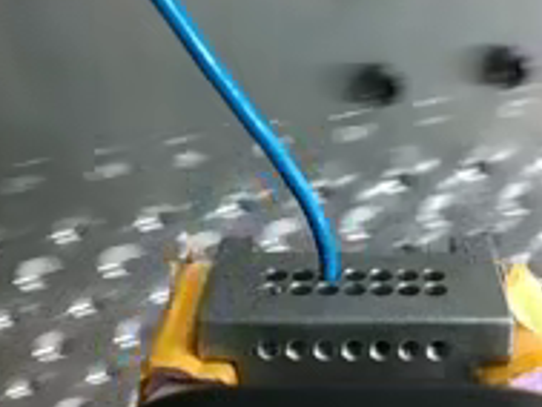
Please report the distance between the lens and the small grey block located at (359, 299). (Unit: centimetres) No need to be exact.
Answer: About 12 centimeters
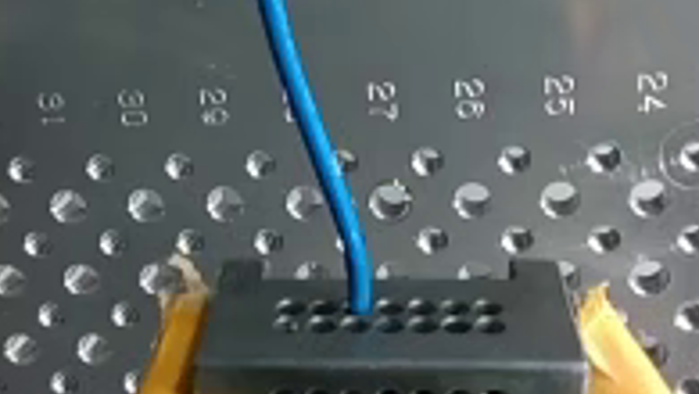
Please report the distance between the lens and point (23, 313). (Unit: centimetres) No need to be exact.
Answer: About 28 centimeters
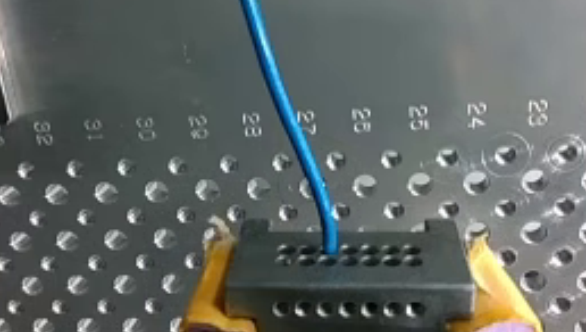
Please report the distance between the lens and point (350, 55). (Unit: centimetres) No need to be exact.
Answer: About 23 centimeters
